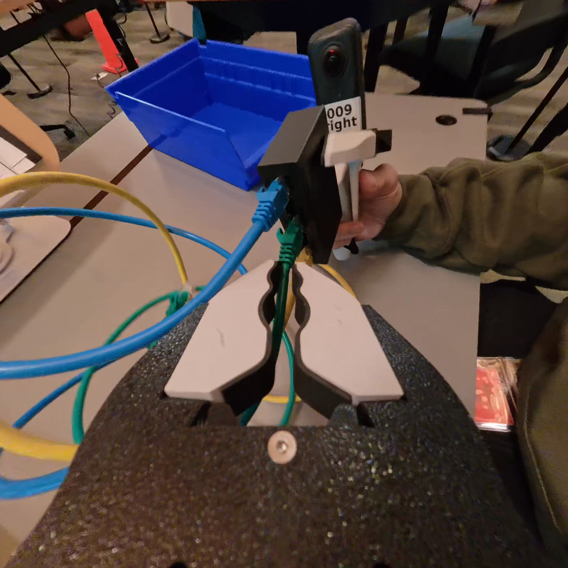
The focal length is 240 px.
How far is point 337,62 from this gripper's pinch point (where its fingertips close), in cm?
19.7

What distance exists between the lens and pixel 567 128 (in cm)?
59.7

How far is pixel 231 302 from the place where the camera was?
9.4 cm

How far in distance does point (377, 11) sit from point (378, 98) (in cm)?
12.9

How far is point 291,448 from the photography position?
1.99 inches

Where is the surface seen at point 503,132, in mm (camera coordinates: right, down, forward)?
(1357, -939, 1472)

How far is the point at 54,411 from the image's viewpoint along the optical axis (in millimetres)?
252

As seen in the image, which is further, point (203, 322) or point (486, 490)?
point (203, 322)

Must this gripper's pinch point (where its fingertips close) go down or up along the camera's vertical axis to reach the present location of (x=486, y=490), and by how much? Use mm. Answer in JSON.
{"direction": "down", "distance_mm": 51}

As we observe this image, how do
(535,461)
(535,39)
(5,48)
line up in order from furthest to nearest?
(5,48)
(535,39)
(535,461)

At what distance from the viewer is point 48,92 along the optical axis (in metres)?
2.436

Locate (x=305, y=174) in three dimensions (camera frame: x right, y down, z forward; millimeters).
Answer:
(11, -57, 124)

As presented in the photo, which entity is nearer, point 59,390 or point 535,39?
point 59,390

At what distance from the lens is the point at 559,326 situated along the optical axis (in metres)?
0.220

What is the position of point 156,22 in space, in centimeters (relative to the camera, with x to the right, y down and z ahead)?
(-169.0, -346.8, 315.5)

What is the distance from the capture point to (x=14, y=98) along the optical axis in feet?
7.988

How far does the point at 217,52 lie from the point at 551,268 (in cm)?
62.2

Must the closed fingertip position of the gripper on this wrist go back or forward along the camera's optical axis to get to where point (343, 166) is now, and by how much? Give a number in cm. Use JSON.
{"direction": "forward", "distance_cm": 7.0}

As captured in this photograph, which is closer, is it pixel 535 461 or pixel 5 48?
pixel 535 461

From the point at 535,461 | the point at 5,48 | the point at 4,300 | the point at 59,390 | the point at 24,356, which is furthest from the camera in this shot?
the point at 5,48

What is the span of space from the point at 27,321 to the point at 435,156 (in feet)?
2.075

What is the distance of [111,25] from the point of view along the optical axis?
5.285 ft

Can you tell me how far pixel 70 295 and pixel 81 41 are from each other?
4.892m

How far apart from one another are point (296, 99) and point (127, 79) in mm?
290

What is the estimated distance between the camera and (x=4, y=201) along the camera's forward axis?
0.887ft

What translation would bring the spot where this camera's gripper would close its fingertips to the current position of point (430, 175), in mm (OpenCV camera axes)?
(156, -105, 110)

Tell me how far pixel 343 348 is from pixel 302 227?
0.093 m
